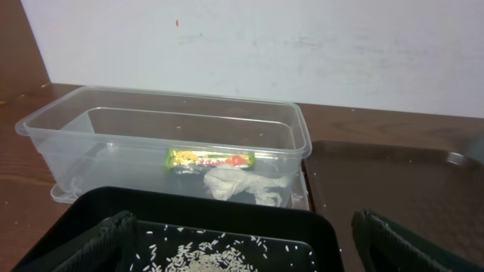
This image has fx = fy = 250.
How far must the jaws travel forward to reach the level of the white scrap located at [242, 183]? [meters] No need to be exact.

0.18 m

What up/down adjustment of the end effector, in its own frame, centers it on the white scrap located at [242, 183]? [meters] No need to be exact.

down by 0.12 m

